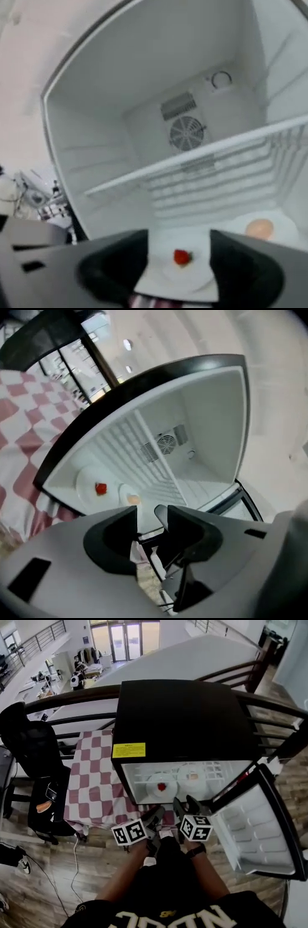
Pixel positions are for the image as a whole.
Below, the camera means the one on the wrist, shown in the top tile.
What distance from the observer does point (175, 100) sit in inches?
11.92

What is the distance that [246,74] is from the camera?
0.651 feet

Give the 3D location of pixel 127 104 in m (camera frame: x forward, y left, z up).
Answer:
(0.331, 0.073, 0.132)

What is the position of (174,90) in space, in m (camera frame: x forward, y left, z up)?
(0.301, -0.047, 0.159)

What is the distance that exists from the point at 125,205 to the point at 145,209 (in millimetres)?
69

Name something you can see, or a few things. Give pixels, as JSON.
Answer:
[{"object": "wire shelf", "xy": [224, 155]}]

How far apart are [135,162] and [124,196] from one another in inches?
4.11

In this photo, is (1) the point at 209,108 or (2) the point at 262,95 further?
(1) the point at 209,108

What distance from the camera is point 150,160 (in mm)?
352

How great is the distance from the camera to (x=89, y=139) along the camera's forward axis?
0.876ft

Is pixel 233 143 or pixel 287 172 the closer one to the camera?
pixel 233 143

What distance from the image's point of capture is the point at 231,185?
25.6 cm

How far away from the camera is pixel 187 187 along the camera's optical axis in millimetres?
309

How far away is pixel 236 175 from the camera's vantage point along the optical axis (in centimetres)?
24.9

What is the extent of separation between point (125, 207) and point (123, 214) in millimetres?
18

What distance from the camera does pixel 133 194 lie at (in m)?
0.32

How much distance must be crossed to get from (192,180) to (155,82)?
0.25 metres

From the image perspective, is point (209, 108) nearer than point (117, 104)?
Yes
